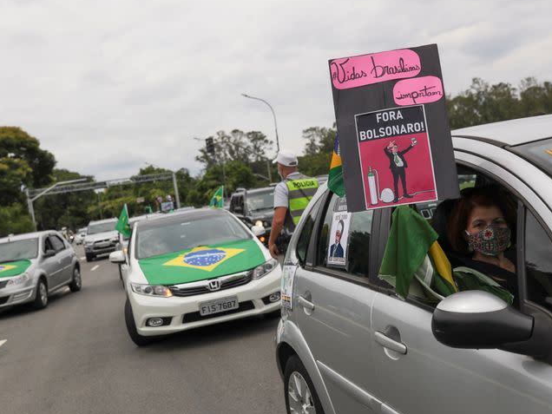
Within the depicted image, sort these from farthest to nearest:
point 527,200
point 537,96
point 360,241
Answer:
point 537,96, point 360,241, point 527,200

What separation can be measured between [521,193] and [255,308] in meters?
5.60

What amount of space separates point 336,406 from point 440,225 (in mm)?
998

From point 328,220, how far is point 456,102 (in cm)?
7149

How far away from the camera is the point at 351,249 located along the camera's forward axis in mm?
3084

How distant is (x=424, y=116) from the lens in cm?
241

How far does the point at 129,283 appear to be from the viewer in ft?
24.3

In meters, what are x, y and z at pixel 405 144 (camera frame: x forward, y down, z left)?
(2.41, -0.23, -0.48)

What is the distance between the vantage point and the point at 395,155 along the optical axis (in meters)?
2.42

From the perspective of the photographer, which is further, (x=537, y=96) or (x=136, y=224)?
(x=537, y=96)

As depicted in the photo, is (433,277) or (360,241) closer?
(433,277)

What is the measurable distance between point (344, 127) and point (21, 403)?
479 centimetres

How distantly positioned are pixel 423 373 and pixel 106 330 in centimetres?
773

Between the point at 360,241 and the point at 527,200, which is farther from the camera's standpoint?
the point at 360,241

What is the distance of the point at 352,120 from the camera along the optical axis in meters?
2.47

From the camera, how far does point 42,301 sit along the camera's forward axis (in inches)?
499

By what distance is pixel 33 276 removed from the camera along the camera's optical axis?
12.3 m

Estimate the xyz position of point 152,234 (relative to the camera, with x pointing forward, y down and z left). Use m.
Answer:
(8.69, 0.37, 1.64)

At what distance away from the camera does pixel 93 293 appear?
14312 mm

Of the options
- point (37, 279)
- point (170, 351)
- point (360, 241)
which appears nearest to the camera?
point (360, 241)

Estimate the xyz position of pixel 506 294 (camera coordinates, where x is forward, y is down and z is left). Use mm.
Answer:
(2216, 296, -777)

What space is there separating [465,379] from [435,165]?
76 centimetres

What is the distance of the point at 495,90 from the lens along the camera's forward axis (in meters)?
69.5
